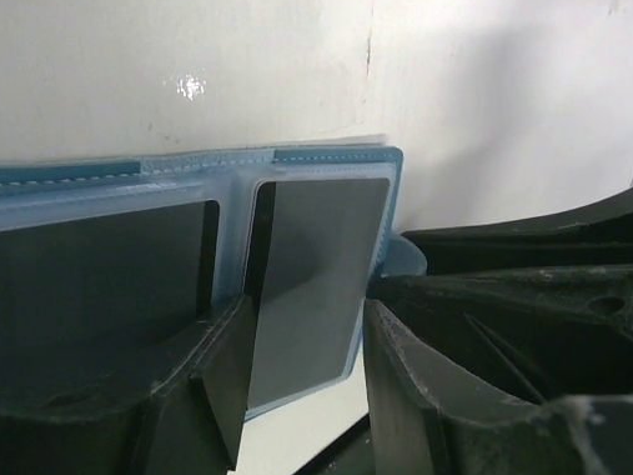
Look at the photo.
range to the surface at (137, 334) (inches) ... 5
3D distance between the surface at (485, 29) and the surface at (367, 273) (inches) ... 4
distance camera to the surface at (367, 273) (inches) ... 7
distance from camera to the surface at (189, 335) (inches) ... 4
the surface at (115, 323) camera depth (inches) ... 5
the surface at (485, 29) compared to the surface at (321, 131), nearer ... surface at (321, 131)
